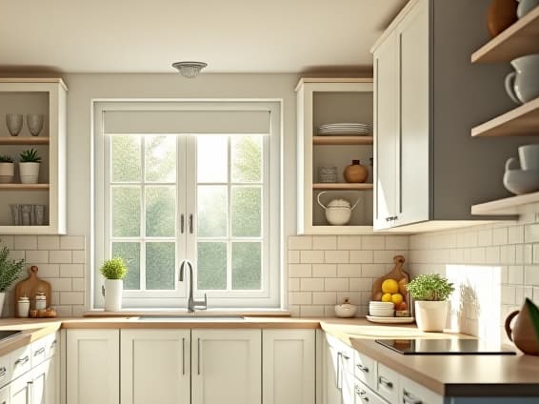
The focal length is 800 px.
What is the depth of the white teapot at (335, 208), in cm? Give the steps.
Edge pixels: (316, 201), (359, 201)
True span: about 28.0 cm
Apparent span = 359 - 316 = 43 px
Depth = focal length * true span / apparent span = 800 * 28.0 / 43 = 520.9 cm
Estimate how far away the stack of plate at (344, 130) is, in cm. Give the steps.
Edge pixels: (317, 129), (371, 129)
True span: about 35.1 cm
Apparent span = 371 - 317 = 54 px
Depth = focal length * true span / apparent span = 800 * 35.1 / 54 = 520.0 cm
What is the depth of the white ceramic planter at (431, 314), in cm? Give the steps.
Edge pixels: (414, 308), (449, 308)
True span: about 18.8 cm
Apparent span = 449 - 414 = 35 px
Depth = focal length * true span / apparent span = 800 * 18.8 / 35 = 429.7 cm
